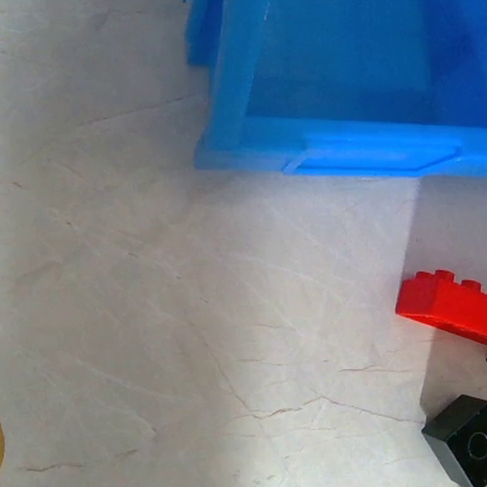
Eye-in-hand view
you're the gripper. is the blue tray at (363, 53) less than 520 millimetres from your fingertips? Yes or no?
yes
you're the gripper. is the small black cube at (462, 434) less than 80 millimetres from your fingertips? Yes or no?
no
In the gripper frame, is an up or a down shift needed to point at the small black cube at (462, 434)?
down
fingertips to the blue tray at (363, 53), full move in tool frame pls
64 millimetres to the right, then 44 millimetres up, then 218 millimetres forward
